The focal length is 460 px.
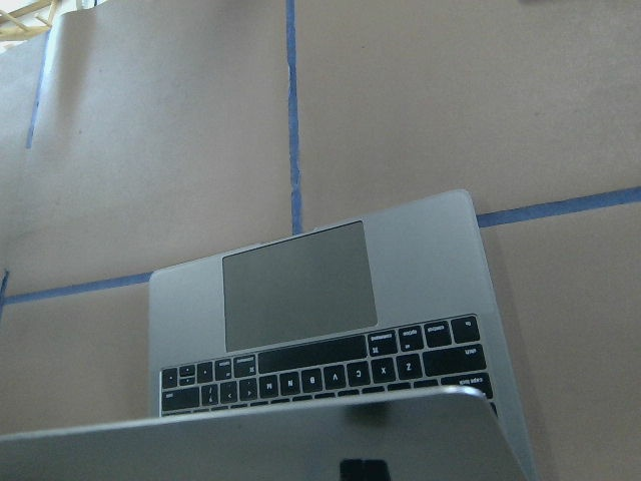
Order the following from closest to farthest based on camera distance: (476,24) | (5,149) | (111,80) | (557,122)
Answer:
(557,122) → (476,24) → (111,80) → (5,149)

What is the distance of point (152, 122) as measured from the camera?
52.3 centimetres

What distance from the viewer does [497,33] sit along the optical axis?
0.376 meters

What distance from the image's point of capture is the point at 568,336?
0.297 metres

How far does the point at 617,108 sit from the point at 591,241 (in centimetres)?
9.8

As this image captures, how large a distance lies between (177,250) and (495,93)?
318 mm

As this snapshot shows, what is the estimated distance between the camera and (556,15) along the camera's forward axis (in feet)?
1.179

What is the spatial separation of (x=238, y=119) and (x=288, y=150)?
2.97 inches

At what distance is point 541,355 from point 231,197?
0.294 metres

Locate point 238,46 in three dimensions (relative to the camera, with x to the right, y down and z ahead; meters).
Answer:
(-0.089, -0.207, 0.499)

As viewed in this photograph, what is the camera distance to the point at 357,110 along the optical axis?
1.355 ft

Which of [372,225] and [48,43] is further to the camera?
[48,43]

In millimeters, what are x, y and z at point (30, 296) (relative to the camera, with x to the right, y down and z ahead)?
(-334, 66, 530)

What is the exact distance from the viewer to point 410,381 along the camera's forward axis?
322 millimetres

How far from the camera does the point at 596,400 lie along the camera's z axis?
11.08 inches

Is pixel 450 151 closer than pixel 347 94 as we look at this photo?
Yes

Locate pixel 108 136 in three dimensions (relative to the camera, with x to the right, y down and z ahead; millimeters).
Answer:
(-253, -121, 549)

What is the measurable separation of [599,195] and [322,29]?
295 millimetres

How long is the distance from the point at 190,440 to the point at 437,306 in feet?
0.675

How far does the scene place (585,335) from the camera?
0.962 feet

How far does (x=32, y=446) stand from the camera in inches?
7.56

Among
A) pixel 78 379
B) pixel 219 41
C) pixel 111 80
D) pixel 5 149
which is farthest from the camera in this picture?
pixel 5 149

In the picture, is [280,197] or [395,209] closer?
[395,209]
